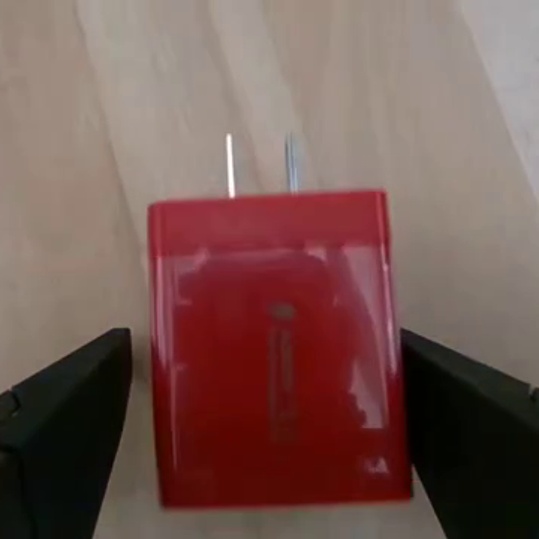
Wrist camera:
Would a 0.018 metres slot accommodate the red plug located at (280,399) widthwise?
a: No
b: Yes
a
